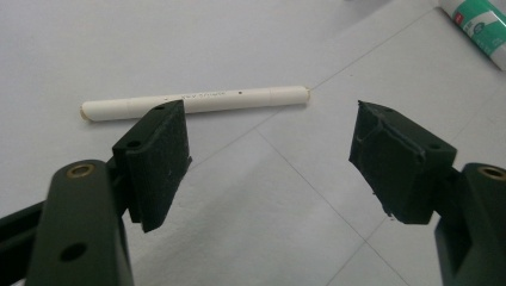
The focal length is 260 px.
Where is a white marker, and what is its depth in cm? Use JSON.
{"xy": [195, 103], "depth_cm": 16.6}
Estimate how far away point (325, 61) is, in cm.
20.9
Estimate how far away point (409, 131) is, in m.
0.084
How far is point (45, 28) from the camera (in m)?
0.204
